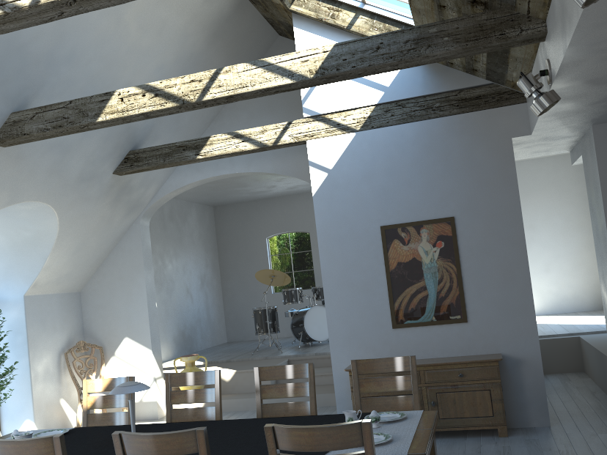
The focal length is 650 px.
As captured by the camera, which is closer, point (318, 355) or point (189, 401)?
point (189, 401)

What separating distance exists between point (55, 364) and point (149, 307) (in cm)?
139

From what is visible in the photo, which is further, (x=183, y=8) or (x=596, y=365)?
(x=596, y=365)

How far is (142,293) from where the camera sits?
28.6ft

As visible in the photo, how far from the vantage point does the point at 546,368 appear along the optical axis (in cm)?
889

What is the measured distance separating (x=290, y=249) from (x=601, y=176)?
26.8 ft

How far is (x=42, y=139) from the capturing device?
567cm

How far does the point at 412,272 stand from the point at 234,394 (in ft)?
12.1

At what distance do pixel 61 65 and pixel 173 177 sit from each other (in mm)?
3155

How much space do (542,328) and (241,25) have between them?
6.30 metres

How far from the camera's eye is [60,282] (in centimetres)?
833

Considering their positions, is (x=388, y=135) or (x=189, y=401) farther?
(x=388, y=135)

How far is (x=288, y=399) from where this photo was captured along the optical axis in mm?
8385

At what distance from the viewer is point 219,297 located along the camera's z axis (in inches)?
542

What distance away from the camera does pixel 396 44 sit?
15.5 feet

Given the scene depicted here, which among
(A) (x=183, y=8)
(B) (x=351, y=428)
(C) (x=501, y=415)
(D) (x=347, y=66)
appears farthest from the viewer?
(A) (x=183, y=8)

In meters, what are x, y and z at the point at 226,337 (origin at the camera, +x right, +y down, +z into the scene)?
(-1.64, 2.36, 13.85)

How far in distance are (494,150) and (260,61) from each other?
2664mm

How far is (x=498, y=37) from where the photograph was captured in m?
4.55

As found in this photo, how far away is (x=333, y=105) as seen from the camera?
270 inches

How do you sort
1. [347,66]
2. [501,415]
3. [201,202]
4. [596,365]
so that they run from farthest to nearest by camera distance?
1. [201,202]
2. [596,365]
3. [501,415]
4. [347,66]

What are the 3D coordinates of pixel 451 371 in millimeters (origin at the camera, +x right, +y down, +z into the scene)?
(1384, 1348, 6075)

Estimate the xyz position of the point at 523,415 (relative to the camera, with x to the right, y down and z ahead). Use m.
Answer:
(2.09, 1.79, 6.22)
